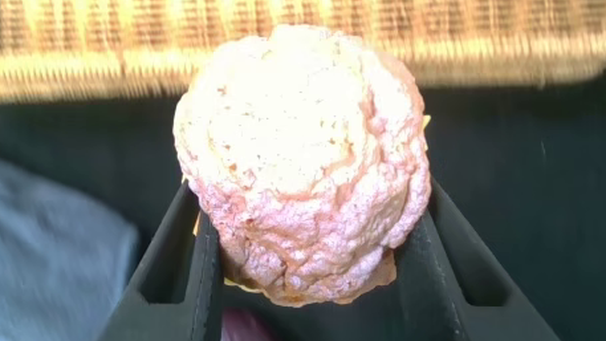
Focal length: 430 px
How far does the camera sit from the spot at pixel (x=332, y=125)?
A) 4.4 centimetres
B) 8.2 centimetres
B) 8.2 centimetres
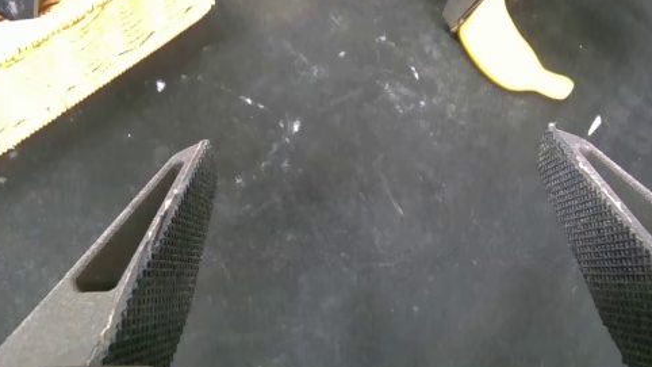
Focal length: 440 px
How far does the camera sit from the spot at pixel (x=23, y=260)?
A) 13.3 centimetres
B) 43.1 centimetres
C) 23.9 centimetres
C) 23.9 centimetres
